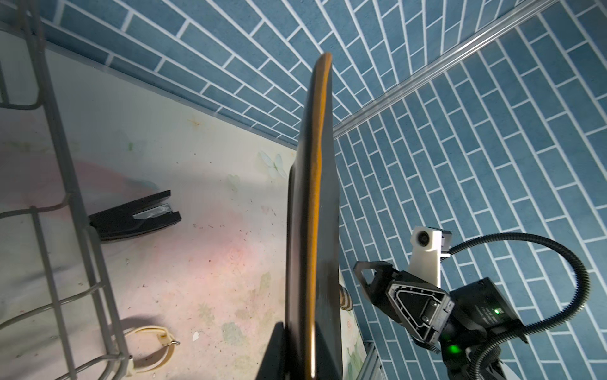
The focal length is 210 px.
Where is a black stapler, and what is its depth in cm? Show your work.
Pixel: (144, 215)
Opposite edges: (129, 202), (140, 234)
Apparent span = √((140 − 129)² + (234 − 202)²) = 34 px
True span ≈ 4.2 cm
Distance from the camera = focal length × true span / apparent span = 210 × 4.2 / 34 = 25.9 cm
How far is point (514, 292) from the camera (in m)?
0.563
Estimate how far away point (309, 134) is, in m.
0.070
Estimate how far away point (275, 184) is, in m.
0.590
